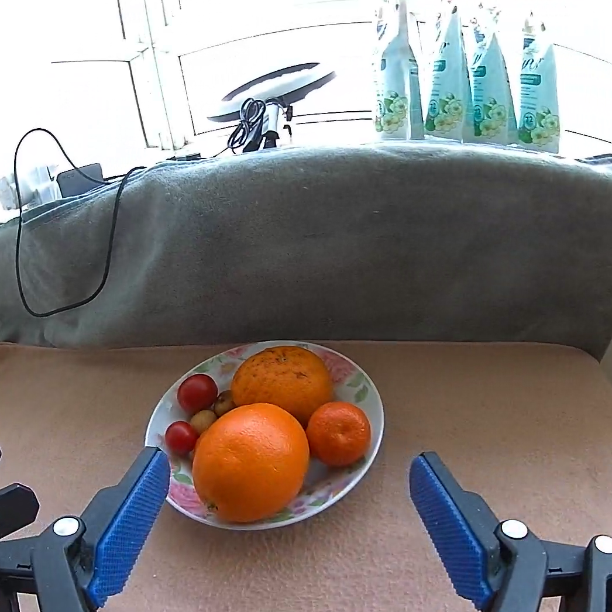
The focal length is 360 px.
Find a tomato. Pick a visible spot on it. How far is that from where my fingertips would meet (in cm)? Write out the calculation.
Where the fingertips would meet: pixel (289, 457), depth ≈ 12.9 cm
Tomato: pixel (198, 391), depth ≈ 28.0 cm
Forward = object depth - fingertip depth = 28.0 - 12.9 = 15.1 cm
Right of the fingertips ≈ -7.1 cm
Down from the fingertips ≈ -1.0 cm
Total distance = √(forward² + right² + down²) = √(15.1² + (-7.1)² + (-1.0)²) = 16.7 cm
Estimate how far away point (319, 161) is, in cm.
23.8
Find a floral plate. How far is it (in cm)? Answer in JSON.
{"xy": [325, 486], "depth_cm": 21.7}
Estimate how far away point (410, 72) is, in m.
0.292
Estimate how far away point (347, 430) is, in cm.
21.1
